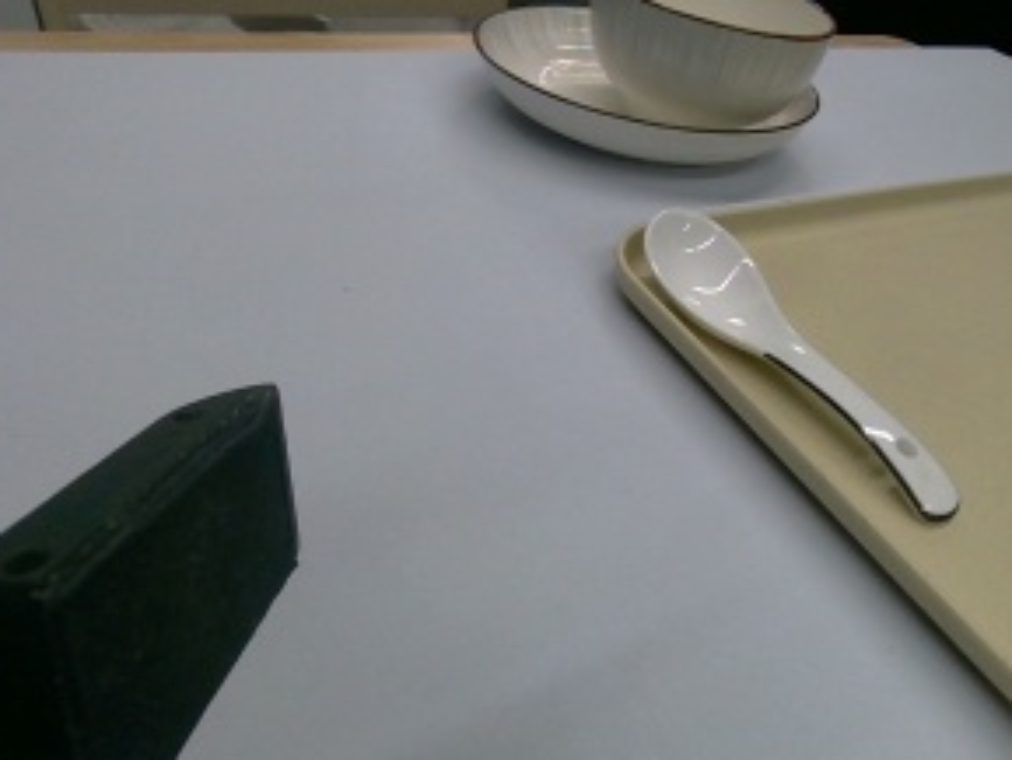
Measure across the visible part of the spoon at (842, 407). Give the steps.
Physical size ~ 13.3 cm
Edges: (653, 218), (950, 516)
Size in pixels = sqrt((950 - 653)**2 + (516 - 218)**2) = 421 px
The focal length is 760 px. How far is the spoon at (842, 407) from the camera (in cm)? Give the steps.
Depth = focal length * physical size / size in pixels = 760 * 13.3 / 421 = 24.0 cm
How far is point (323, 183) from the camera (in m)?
0.299
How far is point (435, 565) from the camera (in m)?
0.172
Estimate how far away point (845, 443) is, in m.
0.225
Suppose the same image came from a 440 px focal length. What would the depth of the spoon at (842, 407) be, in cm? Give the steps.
Depth = focal length * physical size / size in pixels = 440 * 13.3 / 421 = 13.9 cm
